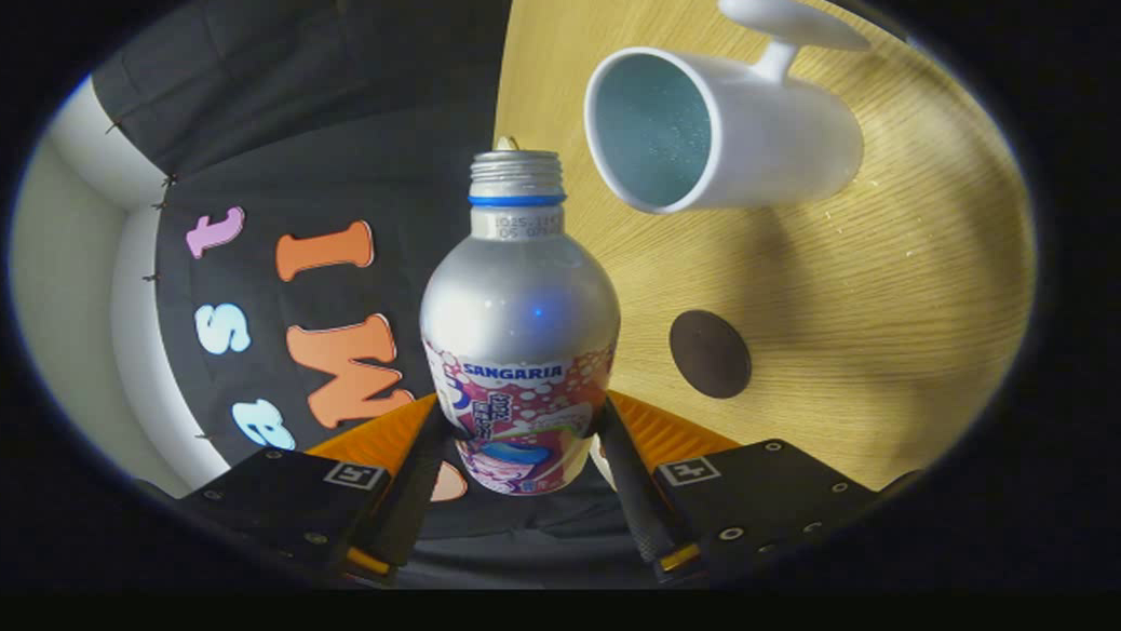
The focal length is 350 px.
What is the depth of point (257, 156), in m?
0.662
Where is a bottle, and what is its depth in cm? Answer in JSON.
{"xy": [518, 306], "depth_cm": 9.0}
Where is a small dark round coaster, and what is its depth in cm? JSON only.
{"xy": [711, 354], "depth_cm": 20.3}
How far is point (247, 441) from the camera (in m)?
0.605
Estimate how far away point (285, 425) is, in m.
0.633
